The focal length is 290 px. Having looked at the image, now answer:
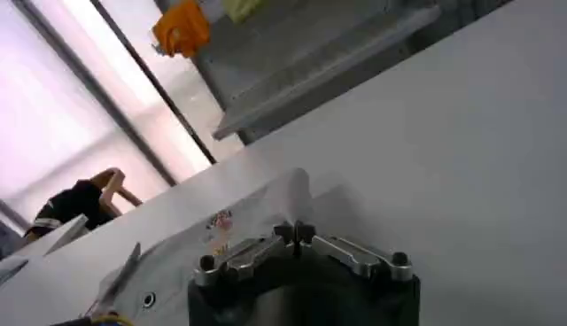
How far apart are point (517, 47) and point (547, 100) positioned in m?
0.146

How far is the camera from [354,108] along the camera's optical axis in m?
0.473

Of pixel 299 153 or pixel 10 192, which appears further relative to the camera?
pixel 10 192

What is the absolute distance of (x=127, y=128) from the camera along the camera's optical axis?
5.948ft

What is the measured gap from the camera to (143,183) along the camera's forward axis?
2031 mm

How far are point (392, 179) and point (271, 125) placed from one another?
125.8 cm

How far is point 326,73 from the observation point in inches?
40.89

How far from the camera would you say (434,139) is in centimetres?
29.9

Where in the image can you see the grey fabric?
(247,213)

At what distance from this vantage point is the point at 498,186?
0.704ft

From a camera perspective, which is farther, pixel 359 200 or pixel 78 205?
pixel 78 205

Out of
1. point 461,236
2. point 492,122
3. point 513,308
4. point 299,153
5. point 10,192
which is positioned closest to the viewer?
point 513,308

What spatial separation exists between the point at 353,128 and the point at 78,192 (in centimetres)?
190.0

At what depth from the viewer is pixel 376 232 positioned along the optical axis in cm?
24.0

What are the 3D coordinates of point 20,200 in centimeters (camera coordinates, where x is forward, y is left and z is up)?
(211.8, 194.2, -23.4)

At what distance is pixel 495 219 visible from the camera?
195mm

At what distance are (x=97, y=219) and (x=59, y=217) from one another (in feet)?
0.607

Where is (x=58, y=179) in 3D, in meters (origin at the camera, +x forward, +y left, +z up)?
(2.028, 1.593, -0.076)
